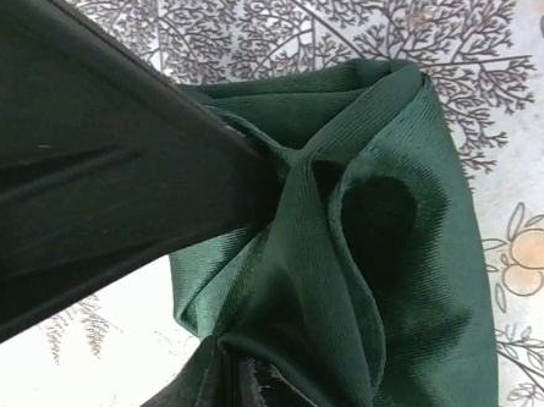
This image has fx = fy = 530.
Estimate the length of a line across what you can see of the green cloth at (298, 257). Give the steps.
Physical span ≈ 8.0 cm
Endpoints: (171, 267), (480, 243)
Apparent span = √((480 − 171)² + (267 − 243)²) = 310 px
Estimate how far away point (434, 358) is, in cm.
12.1
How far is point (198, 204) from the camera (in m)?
0.105
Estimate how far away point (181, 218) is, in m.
0.105
